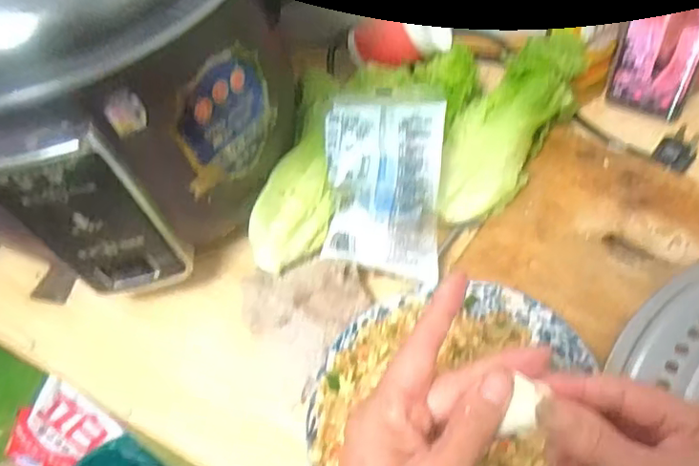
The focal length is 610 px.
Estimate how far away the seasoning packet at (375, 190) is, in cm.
50.8
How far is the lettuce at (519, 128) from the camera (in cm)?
54.9
